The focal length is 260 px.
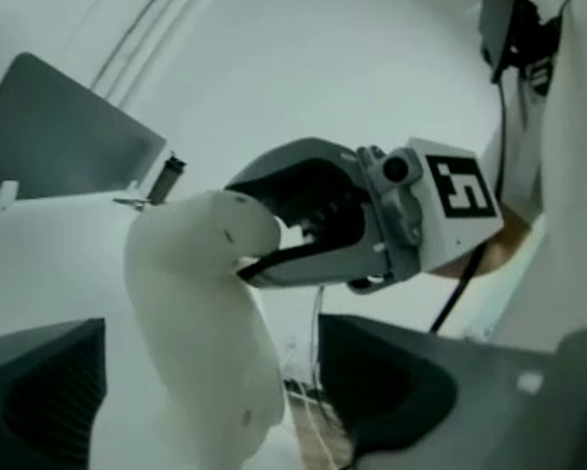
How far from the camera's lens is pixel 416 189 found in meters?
0.189

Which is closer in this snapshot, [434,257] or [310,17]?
[434,257]

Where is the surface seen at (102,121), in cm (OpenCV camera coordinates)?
(-38.9, -23.5, 40.0)

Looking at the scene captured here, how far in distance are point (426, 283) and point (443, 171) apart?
51.92 inches

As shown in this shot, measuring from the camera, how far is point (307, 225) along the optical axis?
0.204 meters

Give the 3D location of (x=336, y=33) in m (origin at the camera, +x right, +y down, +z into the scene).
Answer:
(0.275, -0.968, 1.080)

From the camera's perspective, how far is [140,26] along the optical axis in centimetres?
60.6

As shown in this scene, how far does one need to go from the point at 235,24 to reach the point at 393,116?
88.1 cm

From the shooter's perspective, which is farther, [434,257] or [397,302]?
[397,302]

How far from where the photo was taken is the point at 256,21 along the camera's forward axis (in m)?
0.958

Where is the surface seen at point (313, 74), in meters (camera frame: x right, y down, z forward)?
(0.132, -0.726, 1.074)

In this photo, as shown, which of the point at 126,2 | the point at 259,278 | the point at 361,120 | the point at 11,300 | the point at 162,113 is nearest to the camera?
the point at 259,278

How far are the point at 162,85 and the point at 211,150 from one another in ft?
1.253

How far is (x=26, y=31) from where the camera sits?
24.6 centimetres

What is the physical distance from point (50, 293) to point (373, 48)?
1.562m

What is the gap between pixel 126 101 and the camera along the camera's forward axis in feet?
2.612

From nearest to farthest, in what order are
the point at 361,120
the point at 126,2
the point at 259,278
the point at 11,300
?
the point at 259,278 → the point at 11,300 → the point at 126,2 → the point at 361,120

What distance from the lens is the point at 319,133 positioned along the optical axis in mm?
1127

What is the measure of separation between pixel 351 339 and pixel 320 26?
4.679 ft

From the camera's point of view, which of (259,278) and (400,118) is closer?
(259,278)

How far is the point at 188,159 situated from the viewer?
1.002 meters

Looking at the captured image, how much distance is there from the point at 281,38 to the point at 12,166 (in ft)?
3.930

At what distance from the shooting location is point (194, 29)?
2.907 ft
